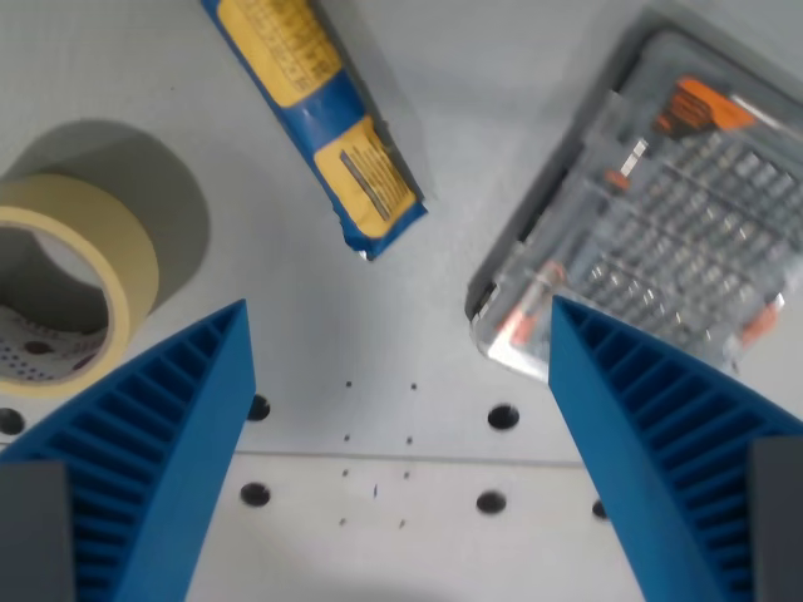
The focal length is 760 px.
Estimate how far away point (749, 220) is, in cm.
36.2
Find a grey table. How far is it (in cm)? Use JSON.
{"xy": [377, 414], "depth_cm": 42.8}
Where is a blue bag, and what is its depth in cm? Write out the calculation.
Pixel: (320, 113)
Edge pixels: (286, 130), (357, 87)
Size in pixels = sqrt((357 - 286)**2 + (130 - 87)**2) = 83 px
True size ~ 3.6 cm
Depth = focal length * true size / size in pixels = 760 * 3.6 / 83 = 33.0 cm
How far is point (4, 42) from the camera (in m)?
0.340
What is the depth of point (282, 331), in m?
0.404
